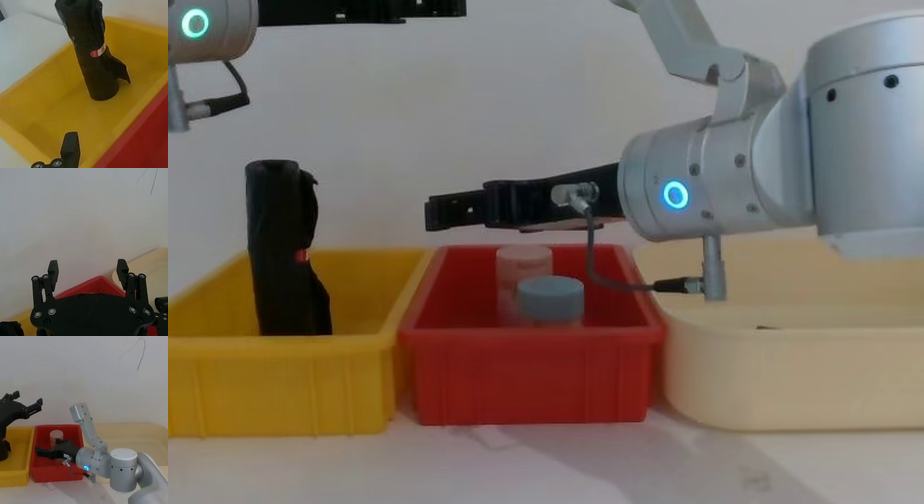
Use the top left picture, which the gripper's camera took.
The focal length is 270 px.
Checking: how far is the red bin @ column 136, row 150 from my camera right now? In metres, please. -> 0.269
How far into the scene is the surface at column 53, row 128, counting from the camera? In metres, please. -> 0.389
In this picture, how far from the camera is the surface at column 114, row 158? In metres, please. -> 0.245
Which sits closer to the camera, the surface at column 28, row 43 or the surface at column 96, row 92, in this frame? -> surface at column 96, row 92
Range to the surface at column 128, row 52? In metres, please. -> 0.436
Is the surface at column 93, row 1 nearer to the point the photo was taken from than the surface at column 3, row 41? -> yes
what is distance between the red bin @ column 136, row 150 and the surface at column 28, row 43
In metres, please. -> 0.394
